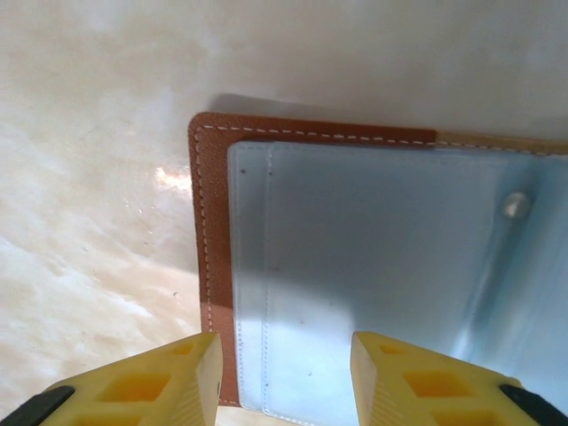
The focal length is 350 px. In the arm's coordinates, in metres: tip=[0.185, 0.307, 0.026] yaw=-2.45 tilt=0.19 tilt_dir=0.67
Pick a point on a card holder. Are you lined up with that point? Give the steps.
Card holder: at (295, 279)
Going straight down, the gripper lands at: (294, 317)
Offset right in the image ≈ 0.000 m
Offset up in the image ≈ 0.013 m
Image right, in the arm's axes = (cos(yaw), sin(yaw)) = (cos(-2.45), sin(-2.45)) = (-0.770, -0.638)
Image up, in the arm's axes = (-sin(yaw), cos(yaw)) = (0.638, -0.770)
Move = offset right · image right + offset up · image up = 0.000 · (-0.770, -0.638) + 0.013 · (0.638, -0.770) = (0.008, -0.010) m
Target = tip + move = (0.185, 0.307) + (0.008, -0.010) = (0.193, 0.297) m
Distance to move = √(0.008² + (-0.010)²) = 0.013 m
Lined up (within 0.02 m)? 0.013 < 0.02, so yes
